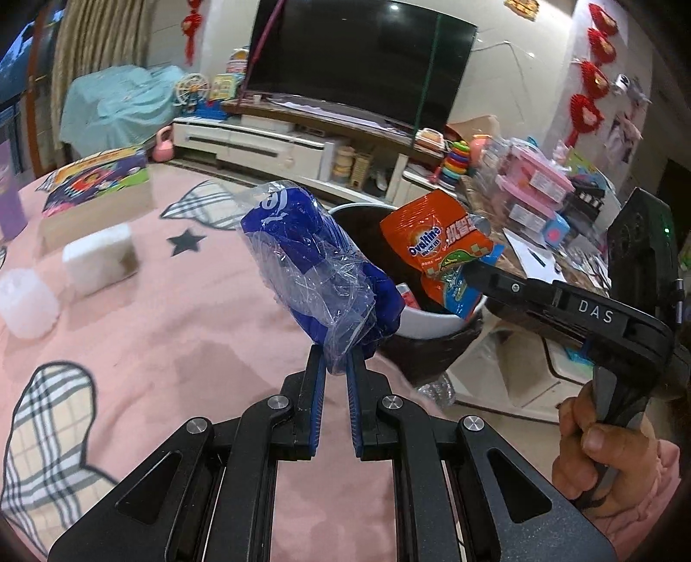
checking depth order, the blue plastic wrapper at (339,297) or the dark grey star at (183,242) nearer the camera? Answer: the blue plastic wrapper
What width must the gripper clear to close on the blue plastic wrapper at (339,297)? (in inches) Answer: 1.7 in
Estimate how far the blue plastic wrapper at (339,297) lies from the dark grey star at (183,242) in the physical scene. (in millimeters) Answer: 233 mm
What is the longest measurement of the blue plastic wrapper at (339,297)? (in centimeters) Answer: 8.7 cm
